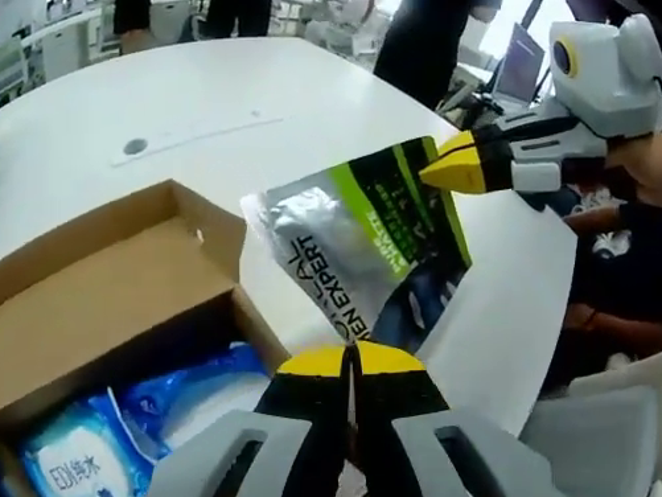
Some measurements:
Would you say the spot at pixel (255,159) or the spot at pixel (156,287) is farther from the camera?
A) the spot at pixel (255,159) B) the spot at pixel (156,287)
A

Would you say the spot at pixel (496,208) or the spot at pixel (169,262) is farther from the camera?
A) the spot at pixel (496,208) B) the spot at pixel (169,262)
A

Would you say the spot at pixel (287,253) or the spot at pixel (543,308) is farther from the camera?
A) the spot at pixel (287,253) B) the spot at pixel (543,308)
B

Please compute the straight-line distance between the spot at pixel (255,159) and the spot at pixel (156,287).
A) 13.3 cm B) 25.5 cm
B

